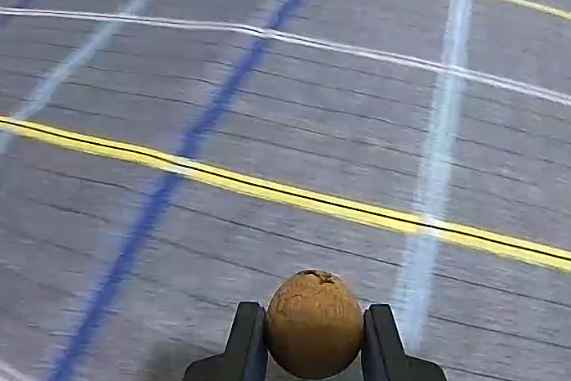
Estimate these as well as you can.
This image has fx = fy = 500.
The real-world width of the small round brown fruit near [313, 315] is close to 0.9 inches.
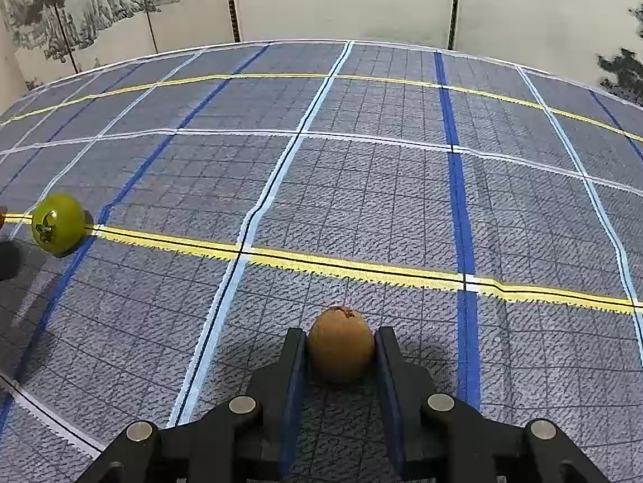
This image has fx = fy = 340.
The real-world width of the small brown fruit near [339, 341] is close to 0.9 inches.
